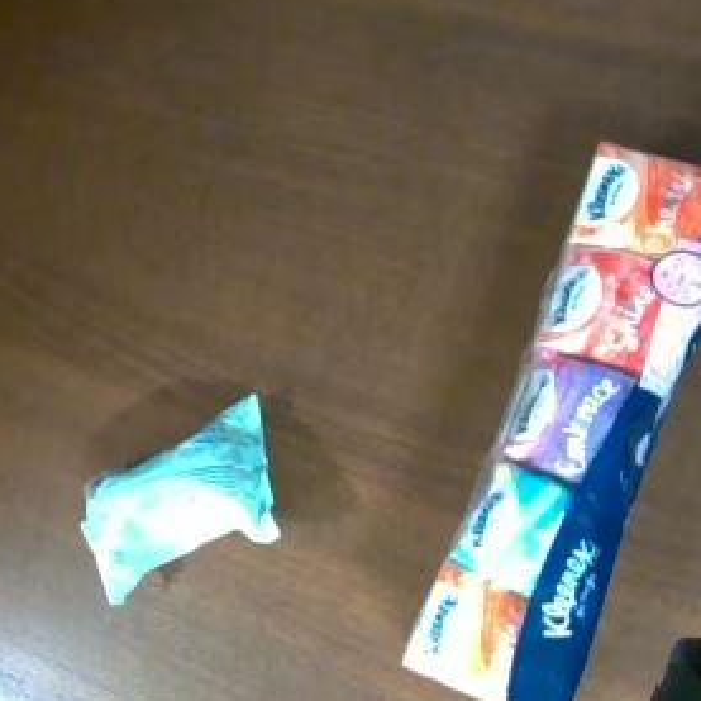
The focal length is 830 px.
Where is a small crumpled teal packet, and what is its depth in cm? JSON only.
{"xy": [180, 499], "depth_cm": 43.5}
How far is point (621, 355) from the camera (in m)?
0.366
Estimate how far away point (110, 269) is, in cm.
52.0
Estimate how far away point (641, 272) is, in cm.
37.1
